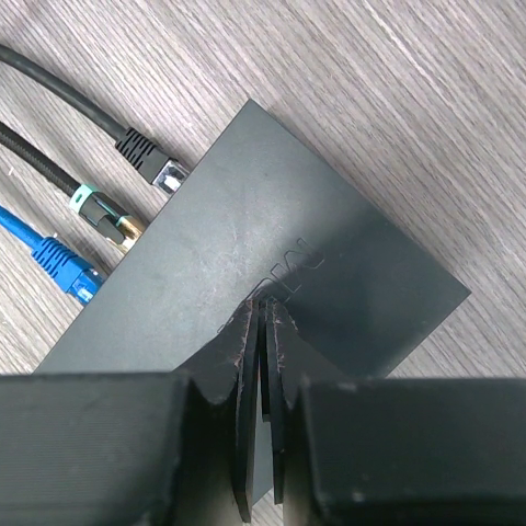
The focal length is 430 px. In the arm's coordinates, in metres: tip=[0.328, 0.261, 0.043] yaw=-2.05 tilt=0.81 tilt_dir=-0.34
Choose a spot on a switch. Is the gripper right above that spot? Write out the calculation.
Switch: at (247, 274)
Spot straight below the gripper: (262, 314)
Offset right in the image ≈ -0.006 m
Offset up in the image ≈ 0.014 m
Image right, in the arm's axes = (cos(yaw), sin(yaw)) = (cos(-2.05), sin(-2.05)) = (-0.461, -0.887)
Image up, in the arm's axes = (-sin(yaw), cos(yaw)) = (0.887, -0.461)
Move = offset right × image right + offset up × image up = -0.006 × (-0.461, -0.887) + 0.014 × (0.887, -0.461) = (0.015, -0.001) m
New position = tip + move = (0.328, 0.261) + (0.015, -0.001) = (0.343, 0.260) m
Length of the move = √(0.015² + (-0.001)²) = 0.015 m
Lined up (within 0.02 m)? 0.015 < 0.02, so yes
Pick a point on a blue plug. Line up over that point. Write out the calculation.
Blue plug: at (66, 269)
Spot straight below the gripper: (262, 314)
Offset right in the image ≈ -0.082 m
Offset up in the image ≈ 0.013 m
Image right, in the arm's axes = (cos(yaw), sin(yaw)) = (cos(-2.05), sin(-2.05)) = (-0.461, -0.887)
Image up, in the arm's axes = (-sin(yaw), cos(yaw)) = (0.887, -0.461)
Move = offset right × image right + offset up × image up = -0.082 × (-0.461, -0.887) + 0.013 × (0.887, -0.461) = (0.049, 0.067) m
New position = tip + move = (0.328, 0.261) + (0.049, 0.067) = (0.377, 0.328) m
Length of the move = √(0.049² + 0.067²) = 0.083 m
Lined up to begin with (within 0.02 m)? 0.083 ≥ 0.02, so no
